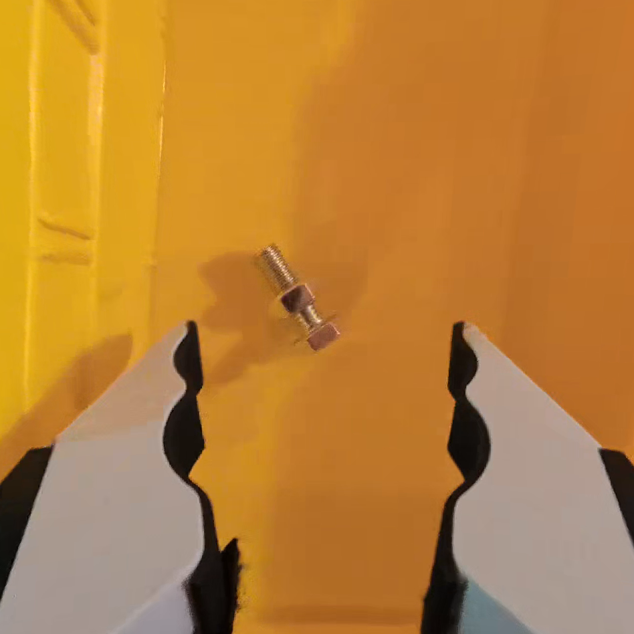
Give me the depth of the small metal bolt at <296, 296>. Roughly is fine. Approximately 0.17 m.
Give me the depth of the yellow bin at <484, 84>. Roughly is fine. Approximately 0.19 m.
Give me the depth of the spot at <84, 421>. Roughly is fine. Approximately 0.10 m.
Give me the depth of the spot at <326, 604>. Roughly is fine. Approximately 0.20 m.
Give me the depth of the spot at <522, 410>. Roughly is fine. Approximately 0.10 m.
Give me the depth of the spot at <236, 56>. Roughly is fine. Approximately 0.18 m.
Depth reading at the spot at <121, 475>? Roughly is fine. Approximately 0.08 m.
Where along the depth axis is the spot at <9, 17>, counting from the camera? Roughly is fine. Approximately 0.10 m.
